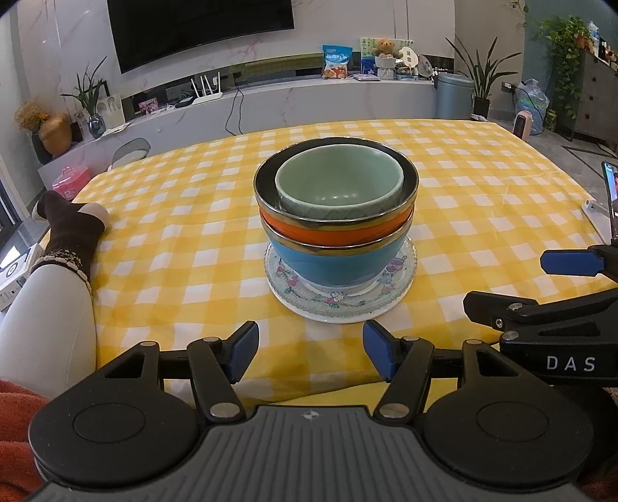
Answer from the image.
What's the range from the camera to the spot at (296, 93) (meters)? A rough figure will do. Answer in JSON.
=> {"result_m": 1.50}
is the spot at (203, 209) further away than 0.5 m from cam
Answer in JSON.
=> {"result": false}
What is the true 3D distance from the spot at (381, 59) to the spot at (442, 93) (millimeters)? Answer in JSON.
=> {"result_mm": 445}
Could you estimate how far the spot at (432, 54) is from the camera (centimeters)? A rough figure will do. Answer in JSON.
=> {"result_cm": 152}
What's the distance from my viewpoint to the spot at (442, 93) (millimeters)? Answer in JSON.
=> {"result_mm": 1375}
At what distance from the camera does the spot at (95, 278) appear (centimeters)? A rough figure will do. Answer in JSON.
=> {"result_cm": 30}
